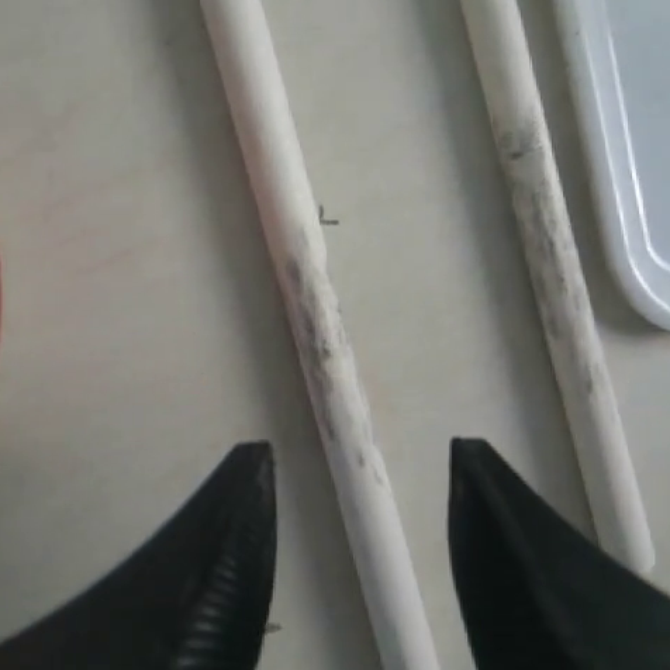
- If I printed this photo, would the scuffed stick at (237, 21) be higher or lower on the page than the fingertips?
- higher
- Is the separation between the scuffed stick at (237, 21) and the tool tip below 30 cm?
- yes
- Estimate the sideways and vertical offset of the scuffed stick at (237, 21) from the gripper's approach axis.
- left: 3.0 cm, up: 7.7 cm
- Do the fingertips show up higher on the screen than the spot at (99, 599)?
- yes
